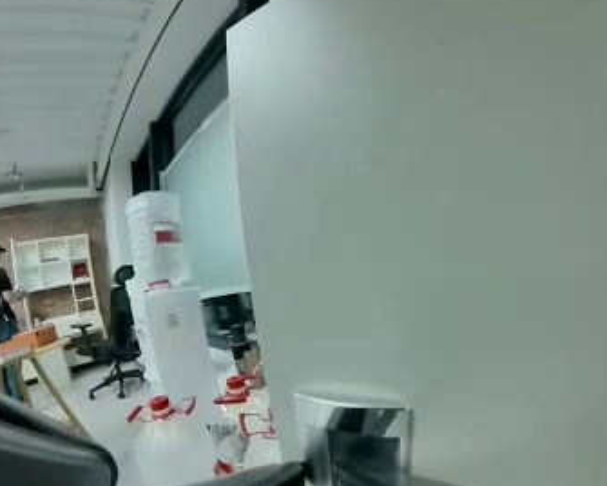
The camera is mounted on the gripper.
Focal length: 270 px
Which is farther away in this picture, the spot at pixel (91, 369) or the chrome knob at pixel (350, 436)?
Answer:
The spot at pixel (91, 369)
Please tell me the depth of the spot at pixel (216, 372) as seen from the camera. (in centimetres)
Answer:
131.3 centimetres
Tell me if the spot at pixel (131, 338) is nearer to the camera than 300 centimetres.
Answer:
Yes
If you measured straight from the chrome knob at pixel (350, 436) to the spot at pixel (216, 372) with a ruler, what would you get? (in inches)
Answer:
57.4 inches
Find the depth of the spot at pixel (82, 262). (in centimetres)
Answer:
341.1 centimetres
